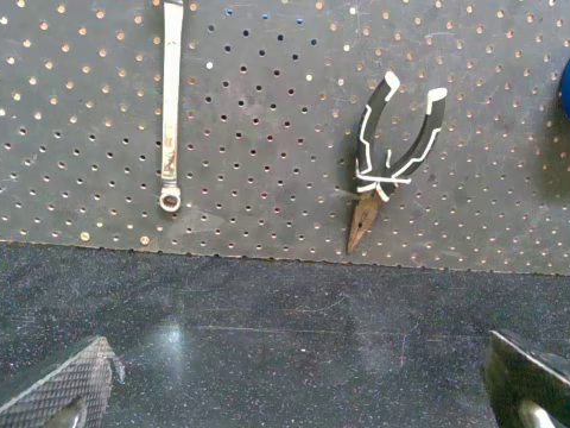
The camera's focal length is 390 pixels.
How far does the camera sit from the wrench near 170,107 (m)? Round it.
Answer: roughly 0.30 meters
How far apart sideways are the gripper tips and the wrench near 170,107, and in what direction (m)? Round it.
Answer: left 0.11 meters
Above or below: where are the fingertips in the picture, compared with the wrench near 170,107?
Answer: below
